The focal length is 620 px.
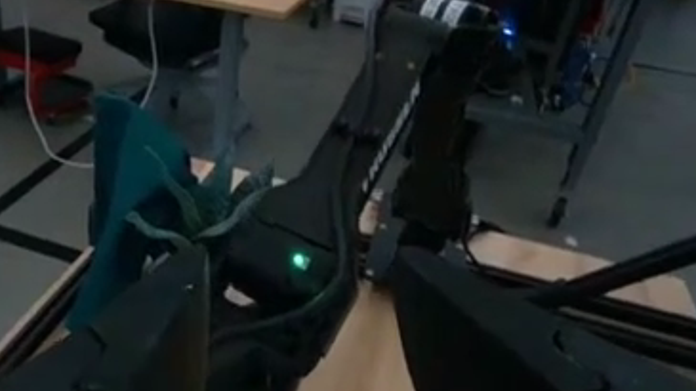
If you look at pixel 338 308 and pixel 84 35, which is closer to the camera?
pixel 338 308

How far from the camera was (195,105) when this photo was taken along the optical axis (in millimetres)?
3218

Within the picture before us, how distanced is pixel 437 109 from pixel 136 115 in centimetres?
30.1

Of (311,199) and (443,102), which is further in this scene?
(443,102)

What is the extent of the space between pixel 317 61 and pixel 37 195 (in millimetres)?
2360

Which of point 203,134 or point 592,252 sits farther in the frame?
point 203,134

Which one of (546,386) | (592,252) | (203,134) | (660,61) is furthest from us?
(660,61)

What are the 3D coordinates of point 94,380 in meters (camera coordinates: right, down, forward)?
(-0.025, 0.018, 0.059)

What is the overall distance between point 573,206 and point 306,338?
2.719 m

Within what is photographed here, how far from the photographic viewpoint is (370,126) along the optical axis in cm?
43.2

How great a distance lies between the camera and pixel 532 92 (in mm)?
3321

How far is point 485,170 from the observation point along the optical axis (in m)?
3.134

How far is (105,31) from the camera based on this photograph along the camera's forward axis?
282.1 centimetres

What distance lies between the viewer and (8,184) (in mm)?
2474

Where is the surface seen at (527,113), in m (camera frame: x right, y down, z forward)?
(0.831, -0.391, 3.077)

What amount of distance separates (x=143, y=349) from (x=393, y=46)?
1.363 ft

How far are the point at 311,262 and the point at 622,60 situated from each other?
248.0cm

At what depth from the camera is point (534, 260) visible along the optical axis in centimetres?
94.8

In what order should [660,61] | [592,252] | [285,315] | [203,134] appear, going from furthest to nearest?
[660,61]
[203,134]
[592,252]
[285,315]

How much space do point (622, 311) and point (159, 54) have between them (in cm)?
242.1

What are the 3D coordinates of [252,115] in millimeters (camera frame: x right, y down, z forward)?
(-536, -446, 3391)

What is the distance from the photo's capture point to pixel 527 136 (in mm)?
3582

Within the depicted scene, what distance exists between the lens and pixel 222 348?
13.98 inches
